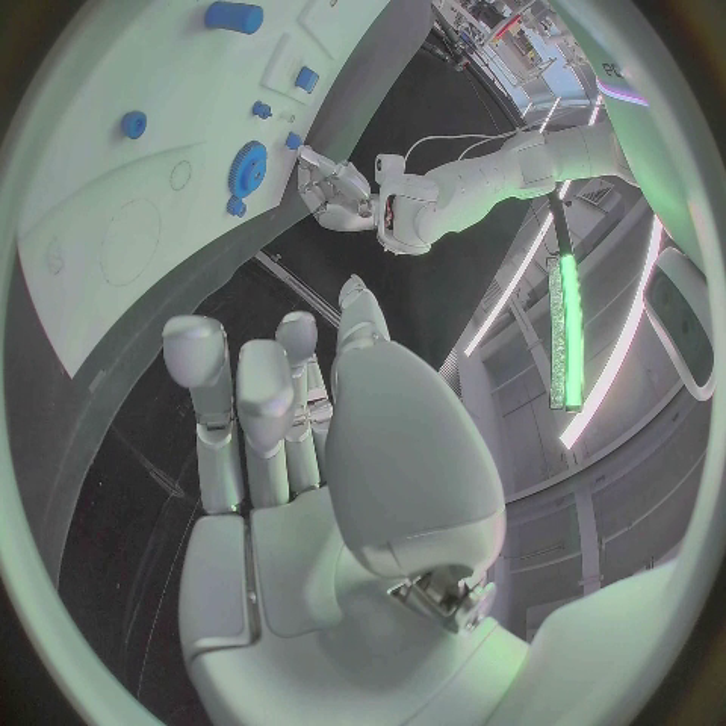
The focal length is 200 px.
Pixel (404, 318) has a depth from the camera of 1307mm.
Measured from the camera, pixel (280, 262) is 1028mm away.
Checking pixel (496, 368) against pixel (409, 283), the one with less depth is pixel (409, 283).
